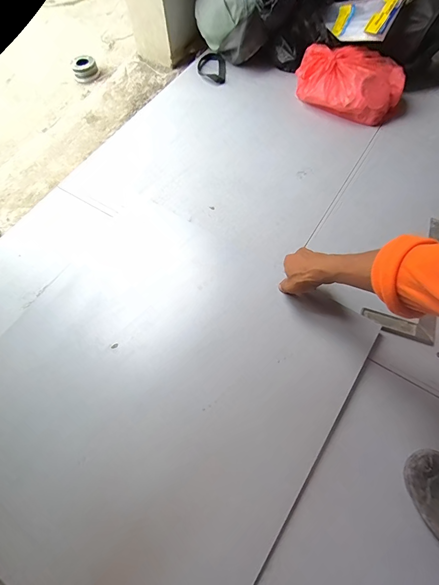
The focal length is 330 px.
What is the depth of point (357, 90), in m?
0.827
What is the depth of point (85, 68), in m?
1.087
